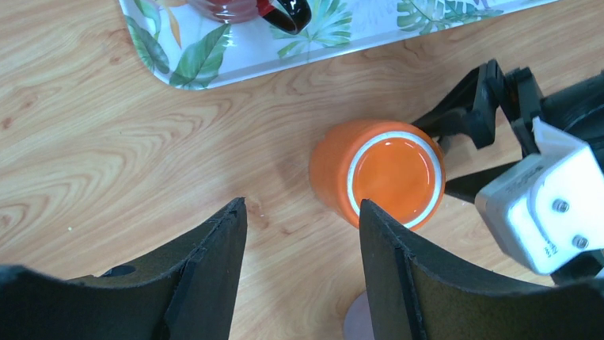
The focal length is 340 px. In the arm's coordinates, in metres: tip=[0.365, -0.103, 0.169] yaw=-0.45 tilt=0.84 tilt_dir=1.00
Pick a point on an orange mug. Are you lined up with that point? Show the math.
Orange mug: at (377, 159)
Going straight down, the gripper lands at: (277, 173)
Gap right in the picture ≈ 0.062 m
Gap up in the picture ≈ 0.017 m
Picture right, in the arm's axes = (cos(yaw), sin(yaw)) = (cos(-0.45), sin(-0.45)) = (0.900, -0.435)
Picture up, in the arm's axes = (-sin(yaw), cos(yaw)) = (0.435, 0.900)
Move = gap right * picture right + gap up * picture up = 0.062 * (0.900, -0.435) + 0.017 * (0.435, 0.900) = (0.063, -0.012) m
Goal = tip + move = (0.365, -0.103) + (0.063, -0.012) = (0.428, -0.115) m
Distance to move = sqrt(0.063^2 + (-0.012)^2) = 0.064 m
Lined up (within 0.02 m)? 0.064 >= 0.02, so no
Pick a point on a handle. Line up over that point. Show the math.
Handle: at (293, 21)
Going straight down, the gripper lands at: (277, 173)
Gap right in the picture ≈ 0.004 m
Gap up in the picture ≈ 0.105 m
Picture right, in the arm's axes = (cos(yaw), sin(yaw)) = (cos(-0.45), sin(-0.45)) = (0.900, -0.435)
Picture up, in the arm's axes = (-sin(yaw), cos(yaw)) = (0.435, 0.900)
Move = gap right * picture right + gap up * picture up = 0.004 * (0.900, -0.435) + 0.105 * (0.435, 0.900) = (0.049, 0.093) m
Goal = tip + move = (0.365, -0.103) + (0.049, 0.093) = (0.414, -0.010) m
Distance to move = sqrt(0.049^2 + 0.093^2) = 0.105 m
Lined up before moving (within 0.02 m)? 0.105 >= 0.02, so no
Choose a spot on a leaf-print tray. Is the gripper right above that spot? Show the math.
Leaf-print tray: at (374, 7)
Going straight down, the gripper lands at: (277, 173)
Gap right in the picture ≈ 0.082 m
Gap up in the picture ≈ 0.147 m
Picture right, in the arm's axes = (cos(yaw), sin(yaw)) = (cos(-0.45), sin(-0.45)) = (0.900, -0.435)
Picture up, in the arm's axes = (-sin(yaw), cos(yaw)) = (0.435, 0.900)
Move = gap right * picture right + gap up * picture up = 0.082 * (0.900, -0.435) + 0.147 * (0.435, 0.900) = (0.138, 0.097) m
Goal = tip + move = (0.365, -0.103) + (0.138, 0.097) = (0.503, -0.006) m
Distance to move = sqrt(0.138^2 + 0.097^2) = 0.169 m
Lined up (within 0.02 m)? 0.169 >= 0.02, so no
